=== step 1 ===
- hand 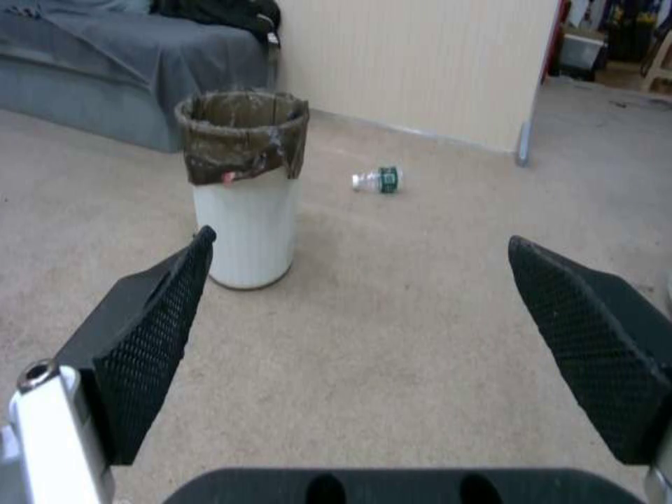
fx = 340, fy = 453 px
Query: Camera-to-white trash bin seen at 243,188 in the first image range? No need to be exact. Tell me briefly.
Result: It's about 60cm away.
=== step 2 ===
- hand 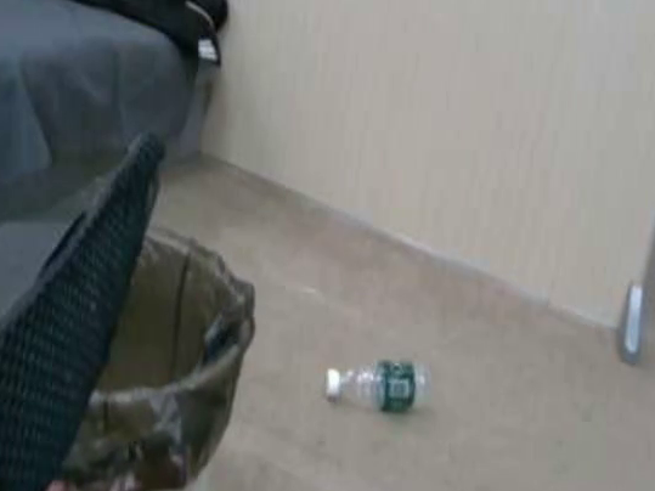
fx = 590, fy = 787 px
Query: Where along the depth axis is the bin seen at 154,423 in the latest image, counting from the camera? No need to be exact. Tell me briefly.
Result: 46cm or so.
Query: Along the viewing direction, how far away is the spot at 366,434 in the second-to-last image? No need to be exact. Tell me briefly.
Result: That's 48cm.
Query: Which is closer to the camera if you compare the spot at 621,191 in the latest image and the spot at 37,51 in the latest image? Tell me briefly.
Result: The spot at 37,51 in the latest image is nearer.
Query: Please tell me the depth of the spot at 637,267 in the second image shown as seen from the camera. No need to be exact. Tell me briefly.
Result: 144cm or so.
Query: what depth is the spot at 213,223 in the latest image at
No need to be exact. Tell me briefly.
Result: Maybe 143cm.
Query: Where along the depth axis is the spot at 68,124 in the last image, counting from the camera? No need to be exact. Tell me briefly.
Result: About 113cm from the camera.
